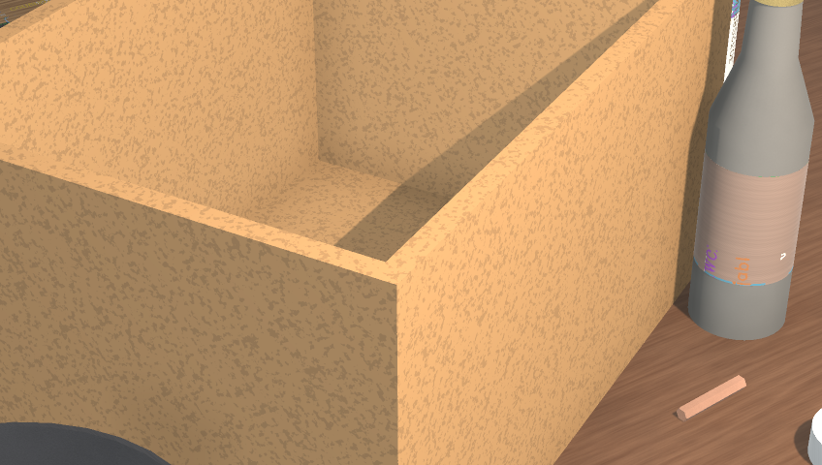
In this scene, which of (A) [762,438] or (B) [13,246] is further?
(A) [762,438]

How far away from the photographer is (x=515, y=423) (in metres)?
0.822

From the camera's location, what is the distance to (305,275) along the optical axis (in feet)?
2.216

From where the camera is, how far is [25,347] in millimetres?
796

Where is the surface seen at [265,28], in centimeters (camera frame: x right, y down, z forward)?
(-9.5, -13.3, 106.2)

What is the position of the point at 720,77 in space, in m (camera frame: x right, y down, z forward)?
(0.187, -0.093, 0.985)

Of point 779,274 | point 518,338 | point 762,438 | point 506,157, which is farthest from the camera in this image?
point 779,274

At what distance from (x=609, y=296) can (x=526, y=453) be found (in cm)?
10.8

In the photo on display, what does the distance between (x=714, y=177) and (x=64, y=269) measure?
392 mm

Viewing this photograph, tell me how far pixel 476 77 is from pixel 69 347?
389 millimetres

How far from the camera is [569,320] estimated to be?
33.63 inches

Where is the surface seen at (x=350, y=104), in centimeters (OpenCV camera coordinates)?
(-4.2, -8.9, 113.3)

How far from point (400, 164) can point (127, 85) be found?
0.819 feet

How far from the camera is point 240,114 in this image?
3.490ft

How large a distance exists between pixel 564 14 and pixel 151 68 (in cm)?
25.6

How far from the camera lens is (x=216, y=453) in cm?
76.1

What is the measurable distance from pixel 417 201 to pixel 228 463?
39.6 cm

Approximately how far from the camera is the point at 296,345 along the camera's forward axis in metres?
0.699

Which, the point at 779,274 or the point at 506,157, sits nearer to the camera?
the point at 506,157

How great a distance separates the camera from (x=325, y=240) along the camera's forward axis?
3.551ft

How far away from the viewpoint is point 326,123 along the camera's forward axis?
1.153 meters

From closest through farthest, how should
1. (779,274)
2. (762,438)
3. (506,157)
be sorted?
(506,157), (762,438), (779,274)
